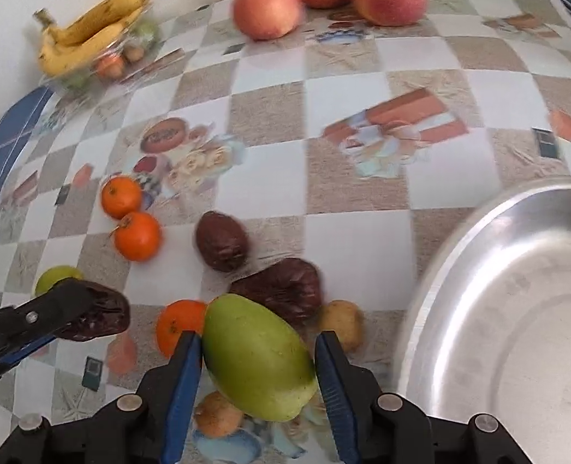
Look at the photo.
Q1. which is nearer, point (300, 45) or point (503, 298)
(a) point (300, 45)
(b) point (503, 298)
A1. b

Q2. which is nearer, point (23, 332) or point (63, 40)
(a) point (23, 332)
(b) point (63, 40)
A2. a

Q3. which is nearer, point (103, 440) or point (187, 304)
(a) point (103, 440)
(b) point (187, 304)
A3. a

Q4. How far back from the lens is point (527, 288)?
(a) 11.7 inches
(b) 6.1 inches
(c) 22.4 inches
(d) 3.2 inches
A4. b

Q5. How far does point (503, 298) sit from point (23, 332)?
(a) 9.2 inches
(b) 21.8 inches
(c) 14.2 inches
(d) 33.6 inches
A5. a

